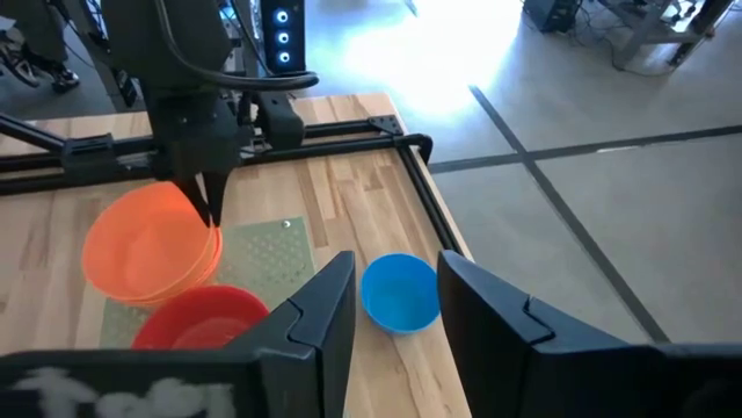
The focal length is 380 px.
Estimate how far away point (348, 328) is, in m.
0.086
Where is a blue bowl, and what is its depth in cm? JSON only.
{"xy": [398, 280], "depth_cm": 58.3}
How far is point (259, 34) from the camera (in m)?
2.170
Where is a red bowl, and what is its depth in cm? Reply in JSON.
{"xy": [212, 312], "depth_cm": 36.5}
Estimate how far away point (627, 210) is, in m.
1.976
